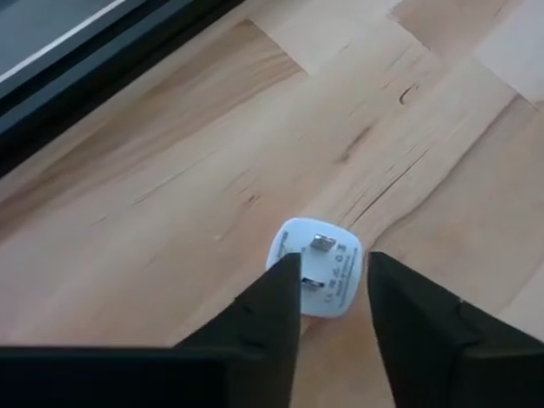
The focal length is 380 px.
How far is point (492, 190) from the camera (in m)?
0.169
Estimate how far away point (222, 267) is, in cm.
15.3
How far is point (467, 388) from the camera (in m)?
0.055
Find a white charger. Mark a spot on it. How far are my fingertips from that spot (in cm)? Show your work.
Where the fingertips would meet: pixel (337, 266), depth ≈ 11.0 cm
White charger: pixel (326, 243), depth ≈ 11.8 cm
Forward = object depth - fingertip depth = 11.8 - 11.0 = 0.8 cm
Right of the fingertips ≈ -0.3 cm
Down from the fingertips ≈ -0.5 cm
Straight-line distance = √(forward² + right² + down²) = √(0.8² + (-0.3)² + (-0.5)²) = 1.0 cm
